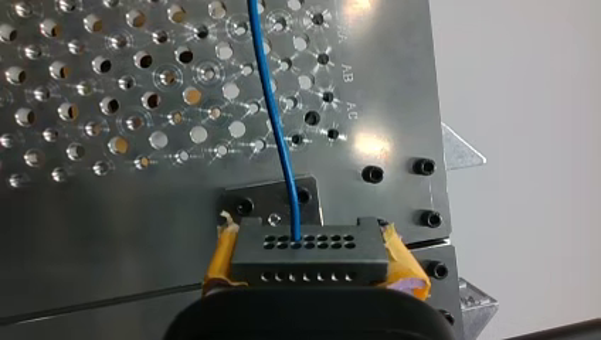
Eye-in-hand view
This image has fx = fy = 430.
Distance of the spot at <408, 112> from the lens?
Options: 23.5 centimetres | 37.1 centimetres
Answer: 23.5 centimetres
Where along the depth axis is the spot at <60, 217>, counting from the camera?
Options: 21.5 centimetres | 4.6 centimetres | 46.5 centimetres | 10.0 centimetres
Answer: 21.5 centimetres
What is the distance between the camera and the spot at <563, 208>?
Options: 54.0 centimetres | 16.8 centimetres | 96.8 centimetres | 30.1 centimetres
Answer: 30.1 centimetres
